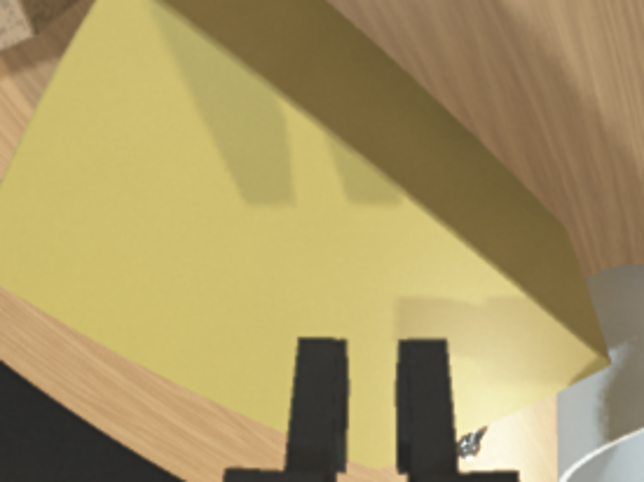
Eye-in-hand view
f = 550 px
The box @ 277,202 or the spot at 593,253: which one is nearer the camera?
box @ 277,202

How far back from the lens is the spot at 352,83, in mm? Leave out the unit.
131

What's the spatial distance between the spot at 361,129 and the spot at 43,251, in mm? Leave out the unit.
92

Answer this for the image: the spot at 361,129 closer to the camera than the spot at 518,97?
yes

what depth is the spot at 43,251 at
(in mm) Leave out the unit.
140

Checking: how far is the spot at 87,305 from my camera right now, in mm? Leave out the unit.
154

